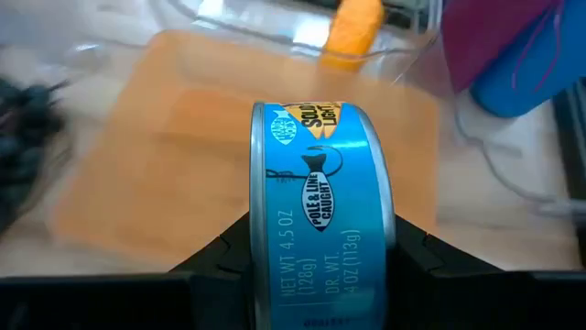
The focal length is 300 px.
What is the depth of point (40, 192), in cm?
25.8
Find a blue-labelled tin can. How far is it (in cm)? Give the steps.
Pixel: (322, 215)
Edge pixels: (250, 216), (393, 216)
Size in pixels = 393 − 250 = 143 px
Real size ≈ 3.4 cm
Depth = focal length × real size / size in pixels = 300 × 3.4 / 143 = 7.1 cm
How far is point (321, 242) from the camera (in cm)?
6.8
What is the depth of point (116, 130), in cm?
23.7
